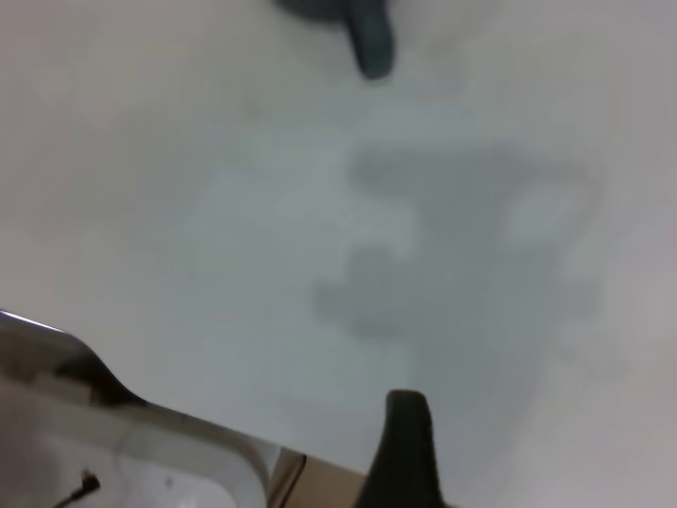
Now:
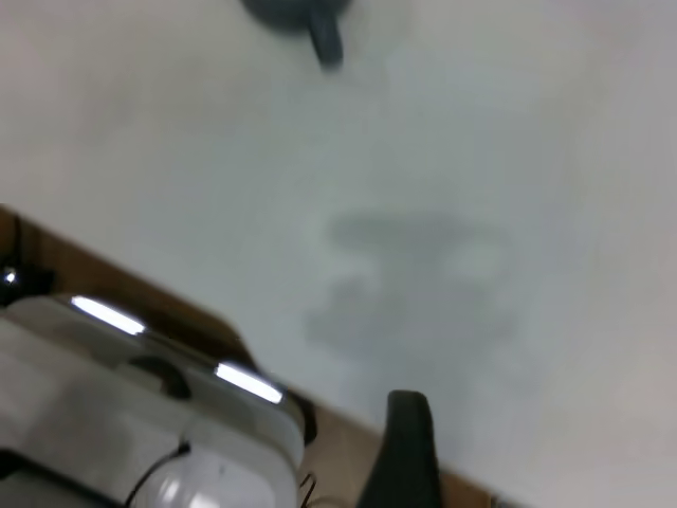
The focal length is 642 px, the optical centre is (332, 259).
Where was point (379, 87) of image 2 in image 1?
out of view
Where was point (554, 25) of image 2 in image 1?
out of view
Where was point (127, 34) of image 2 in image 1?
out of view
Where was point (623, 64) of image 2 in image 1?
out of view
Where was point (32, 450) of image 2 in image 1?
out of view
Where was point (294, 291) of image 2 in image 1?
[169, 275]
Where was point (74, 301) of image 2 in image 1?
out of view
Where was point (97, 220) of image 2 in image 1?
out of view
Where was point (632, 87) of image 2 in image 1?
out of view
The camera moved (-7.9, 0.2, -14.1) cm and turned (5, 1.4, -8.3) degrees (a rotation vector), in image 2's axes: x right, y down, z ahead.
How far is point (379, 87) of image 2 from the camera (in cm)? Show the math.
In image 1: out of view, so can't triangulate
Estimated depth ≈ 52.1 cm
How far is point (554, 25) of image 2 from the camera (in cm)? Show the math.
In image 1: out of view, so can't triangulate
Estimated depth ≈ 52.2 cm
